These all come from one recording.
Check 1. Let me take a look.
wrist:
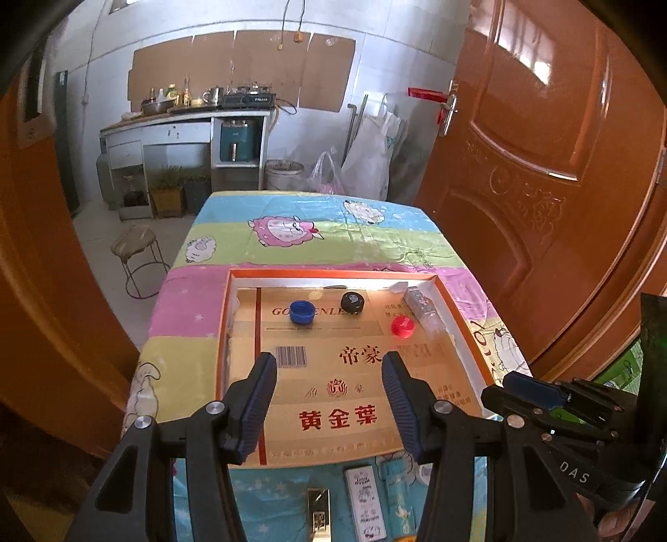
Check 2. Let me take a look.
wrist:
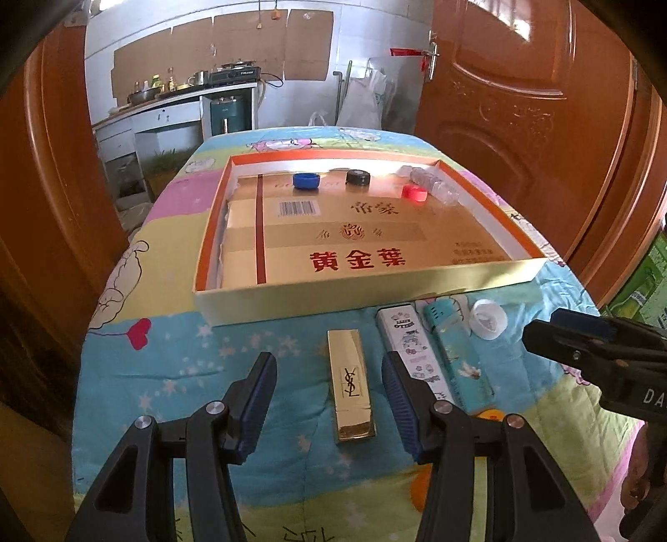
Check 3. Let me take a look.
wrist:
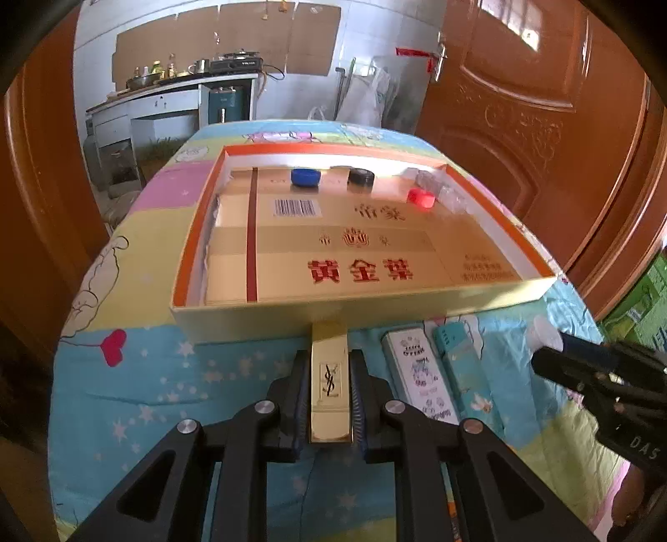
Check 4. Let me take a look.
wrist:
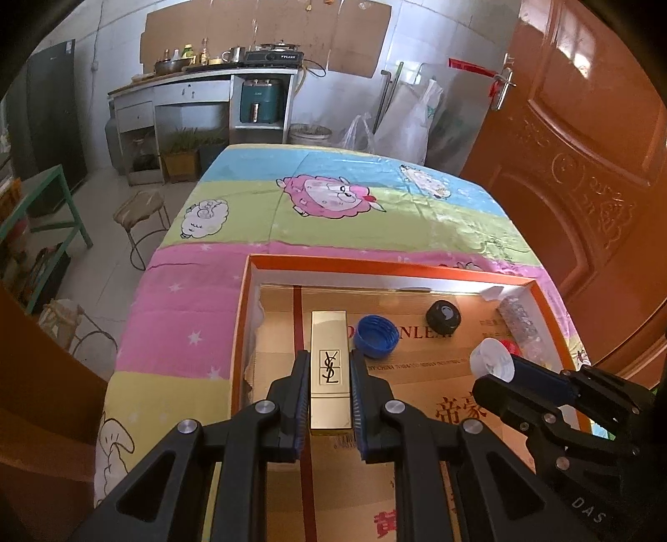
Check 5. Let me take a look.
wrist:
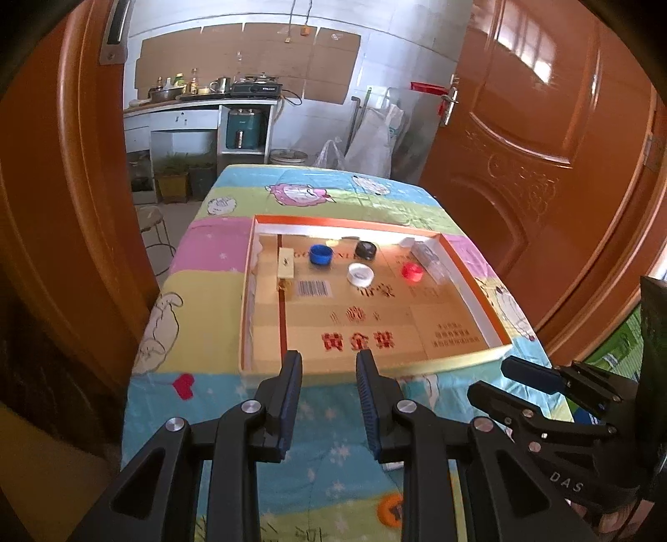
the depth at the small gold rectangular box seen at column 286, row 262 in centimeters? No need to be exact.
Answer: Around 29 centimetres.
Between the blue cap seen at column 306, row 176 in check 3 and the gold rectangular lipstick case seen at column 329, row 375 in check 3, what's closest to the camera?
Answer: The gold rectangular lipstick case is closer to the camera.
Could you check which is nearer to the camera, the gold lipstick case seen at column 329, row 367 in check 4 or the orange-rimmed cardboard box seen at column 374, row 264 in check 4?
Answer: That would be the gold lipstick case.
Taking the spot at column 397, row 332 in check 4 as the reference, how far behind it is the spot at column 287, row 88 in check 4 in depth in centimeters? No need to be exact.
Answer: The gap is 91 centimetres.
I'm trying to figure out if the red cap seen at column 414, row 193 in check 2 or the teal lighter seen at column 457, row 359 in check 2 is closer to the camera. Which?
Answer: The closer one is the teal lighter.
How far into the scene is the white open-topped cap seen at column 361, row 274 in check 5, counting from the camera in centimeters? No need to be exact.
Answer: I'd say 30 centimetres.
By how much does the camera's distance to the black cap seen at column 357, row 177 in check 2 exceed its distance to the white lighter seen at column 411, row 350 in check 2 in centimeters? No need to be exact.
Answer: Depth difference is 15 centimetres.
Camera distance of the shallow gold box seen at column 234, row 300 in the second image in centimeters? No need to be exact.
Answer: Around 14 centimetres.
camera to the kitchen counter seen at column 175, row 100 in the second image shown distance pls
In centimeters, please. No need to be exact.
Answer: 98 centimetres or so.
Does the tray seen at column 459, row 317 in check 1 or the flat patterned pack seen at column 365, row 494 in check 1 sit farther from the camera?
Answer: The tray, it's more distant.
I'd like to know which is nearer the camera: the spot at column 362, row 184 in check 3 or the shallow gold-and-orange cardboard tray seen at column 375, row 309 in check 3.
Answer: Going with the shallow gold-and-orange cardboard tray seen at column 375, row 309 in check 3.
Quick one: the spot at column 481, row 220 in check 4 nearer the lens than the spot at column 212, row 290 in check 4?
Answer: no
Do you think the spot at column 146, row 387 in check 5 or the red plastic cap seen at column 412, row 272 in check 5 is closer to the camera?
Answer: That's the spot at column 146, row 387 in check 5.
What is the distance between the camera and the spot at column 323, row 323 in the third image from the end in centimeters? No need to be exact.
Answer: Close to 13 centimetres.
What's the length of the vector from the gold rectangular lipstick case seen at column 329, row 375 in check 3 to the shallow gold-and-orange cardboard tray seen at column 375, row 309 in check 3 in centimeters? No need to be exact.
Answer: Best guess: 4 centimetres.
